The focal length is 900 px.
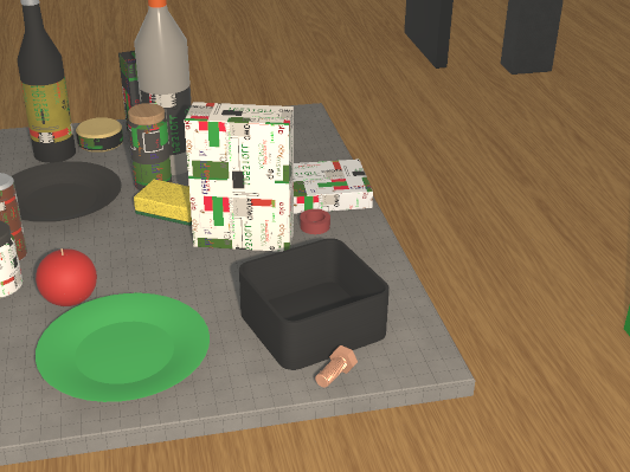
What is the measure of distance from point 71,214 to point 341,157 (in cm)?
50.1

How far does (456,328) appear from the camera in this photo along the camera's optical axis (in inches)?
108.72

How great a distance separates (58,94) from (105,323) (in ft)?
1.76

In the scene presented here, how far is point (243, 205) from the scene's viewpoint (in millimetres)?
1370

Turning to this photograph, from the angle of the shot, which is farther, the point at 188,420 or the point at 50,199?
the point at 50,199

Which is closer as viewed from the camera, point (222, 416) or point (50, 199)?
point (222, 416)

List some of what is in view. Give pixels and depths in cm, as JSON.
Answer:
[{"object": "can", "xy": [100, 135], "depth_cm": 167.2}, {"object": "sponge", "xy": [165, 202], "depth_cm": 146.9}, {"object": "bolt", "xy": [336, 366], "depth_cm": 114.7}]

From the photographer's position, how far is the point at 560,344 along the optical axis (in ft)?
8.86

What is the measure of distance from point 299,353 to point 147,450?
1293mm

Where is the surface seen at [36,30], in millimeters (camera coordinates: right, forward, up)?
(-474, 1543, 350)

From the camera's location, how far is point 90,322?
123.9 cm

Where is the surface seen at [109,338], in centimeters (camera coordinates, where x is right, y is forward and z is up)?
(-27.7, 121.7, -13.9)

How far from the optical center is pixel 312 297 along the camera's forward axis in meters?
1.30

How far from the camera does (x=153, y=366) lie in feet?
3.84

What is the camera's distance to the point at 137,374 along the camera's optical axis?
1157 mm

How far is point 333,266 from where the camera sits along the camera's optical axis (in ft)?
4.33

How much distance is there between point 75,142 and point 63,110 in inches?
4.52
